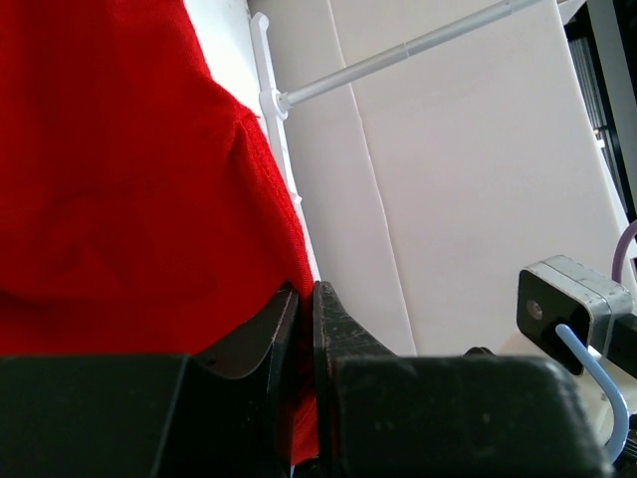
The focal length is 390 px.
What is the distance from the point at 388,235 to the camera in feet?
2.535

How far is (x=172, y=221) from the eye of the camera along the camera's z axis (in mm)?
148

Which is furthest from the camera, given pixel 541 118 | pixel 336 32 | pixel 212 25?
pixel 336 32

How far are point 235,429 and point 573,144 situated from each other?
794mm

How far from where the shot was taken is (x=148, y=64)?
0.138 metres

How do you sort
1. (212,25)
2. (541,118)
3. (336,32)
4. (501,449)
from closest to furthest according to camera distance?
(501,449) < (212,25) < (541,118) < (336,32)

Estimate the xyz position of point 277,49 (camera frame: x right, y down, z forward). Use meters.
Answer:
(-0.089, -0.396, 0.786)

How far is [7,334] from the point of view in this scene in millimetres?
151

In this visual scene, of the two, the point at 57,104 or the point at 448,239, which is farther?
the point at 448,239

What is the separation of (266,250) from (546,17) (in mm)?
773

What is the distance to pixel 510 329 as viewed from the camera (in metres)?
0.729

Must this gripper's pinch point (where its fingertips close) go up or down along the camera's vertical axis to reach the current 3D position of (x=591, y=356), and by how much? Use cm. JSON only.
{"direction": "down", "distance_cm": 3.3}

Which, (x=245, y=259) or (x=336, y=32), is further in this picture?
(x=336, y=32)

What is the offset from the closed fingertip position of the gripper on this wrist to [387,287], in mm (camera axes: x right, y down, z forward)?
(139, 69, 634)

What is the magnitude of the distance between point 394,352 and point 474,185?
362mm

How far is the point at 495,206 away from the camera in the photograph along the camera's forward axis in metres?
0.718

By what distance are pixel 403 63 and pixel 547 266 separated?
65.0cm

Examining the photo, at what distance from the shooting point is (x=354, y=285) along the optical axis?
31.46 inches

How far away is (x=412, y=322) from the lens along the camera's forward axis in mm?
778

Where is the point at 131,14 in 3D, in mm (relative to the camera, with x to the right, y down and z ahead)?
(-66, -81, 135)

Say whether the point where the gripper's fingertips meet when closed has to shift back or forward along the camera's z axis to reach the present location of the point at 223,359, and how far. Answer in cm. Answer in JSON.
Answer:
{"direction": "back", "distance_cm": 7.5}

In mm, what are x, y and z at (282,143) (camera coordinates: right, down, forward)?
(-67, -173, 670)

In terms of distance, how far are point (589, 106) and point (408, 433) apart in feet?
13.827

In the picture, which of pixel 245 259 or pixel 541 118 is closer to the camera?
pixel 245 259

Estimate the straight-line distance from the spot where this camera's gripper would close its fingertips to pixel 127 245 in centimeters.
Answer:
7.2

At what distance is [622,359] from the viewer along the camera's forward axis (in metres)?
0.167

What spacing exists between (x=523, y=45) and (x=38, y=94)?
0.766 meters
